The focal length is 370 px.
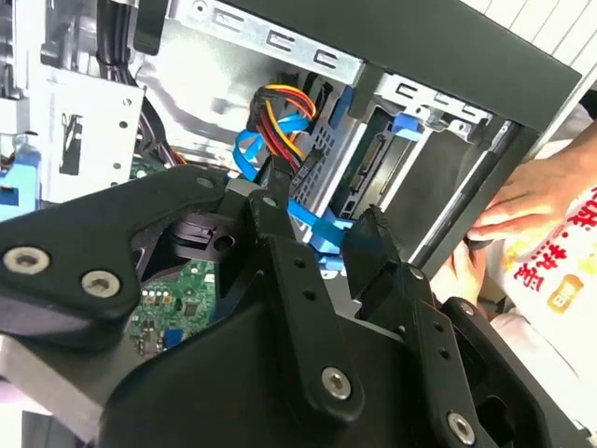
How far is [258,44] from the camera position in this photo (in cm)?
14.6

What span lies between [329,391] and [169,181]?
0.067 metres

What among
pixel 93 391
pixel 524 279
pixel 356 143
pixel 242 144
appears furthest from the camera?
pixel 524 279

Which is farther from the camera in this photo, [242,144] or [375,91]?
[242,144]

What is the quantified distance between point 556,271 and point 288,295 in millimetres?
737

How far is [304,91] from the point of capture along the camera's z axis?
0.930 ft

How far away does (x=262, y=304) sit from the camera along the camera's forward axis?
81mm

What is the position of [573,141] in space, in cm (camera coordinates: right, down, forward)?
(37.7, -11.0, 49.9)

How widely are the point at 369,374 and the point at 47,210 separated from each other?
0.072 metres

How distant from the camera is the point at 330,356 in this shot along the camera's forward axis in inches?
2.65

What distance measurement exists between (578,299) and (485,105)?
1.943 ft

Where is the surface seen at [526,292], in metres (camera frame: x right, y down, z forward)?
(0.436, 0.133, 0.696)

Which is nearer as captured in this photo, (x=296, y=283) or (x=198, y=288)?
(x=296, y=283)

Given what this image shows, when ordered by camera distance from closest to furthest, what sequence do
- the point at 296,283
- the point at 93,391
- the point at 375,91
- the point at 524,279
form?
the point at 93,391, the point at 296,283, the point at 375,91, the point at 524,279

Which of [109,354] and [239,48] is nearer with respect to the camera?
[109,354]

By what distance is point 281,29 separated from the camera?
14.5 centimetres

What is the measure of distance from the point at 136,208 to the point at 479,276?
1.801ft

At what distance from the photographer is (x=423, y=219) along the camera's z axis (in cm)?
26.6

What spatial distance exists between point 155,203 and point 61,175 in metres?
0.100

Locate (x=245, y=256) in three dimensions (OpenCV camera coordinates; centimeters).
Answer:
(-1.5, 1.0, 10.8)

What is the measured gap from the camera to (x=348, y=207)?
236 millimetres

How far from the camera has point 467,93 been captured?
188 mm

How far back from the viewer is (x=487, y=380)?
0.096m
